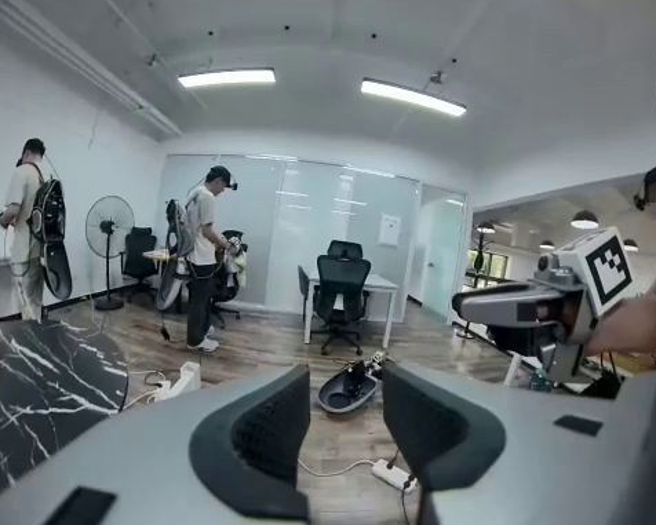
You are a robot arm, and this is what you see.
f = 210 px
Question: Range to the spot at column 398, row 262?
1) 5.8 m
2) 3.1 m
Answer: 2)

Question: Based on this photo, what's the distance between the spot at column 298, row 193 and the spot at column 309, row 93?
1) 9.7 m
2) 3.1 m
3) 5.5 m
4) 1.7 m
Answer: 4)

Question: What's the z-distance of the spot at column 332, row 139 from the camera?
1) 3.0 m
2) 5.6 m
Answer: 1)

